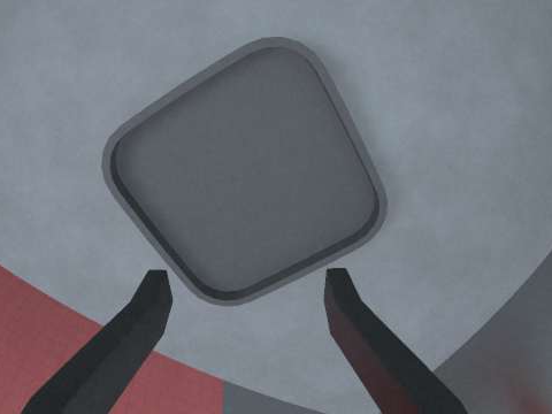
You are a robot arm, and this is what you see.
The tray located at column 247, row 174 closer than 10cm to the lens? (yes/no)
no

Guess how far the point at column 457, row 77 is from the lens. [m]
Maybe 0.190m.

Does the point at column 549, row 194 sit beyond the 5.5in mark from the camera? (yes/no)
yes

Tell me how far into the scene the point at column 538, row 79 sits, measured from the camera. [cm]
The point at column 538, row 79 sits about 19.1cm away.

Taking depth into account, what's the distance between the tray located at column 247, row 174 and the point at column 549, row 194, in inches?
~9.2in

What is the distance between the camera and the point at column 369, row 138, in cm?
Approximately 20.4cm.

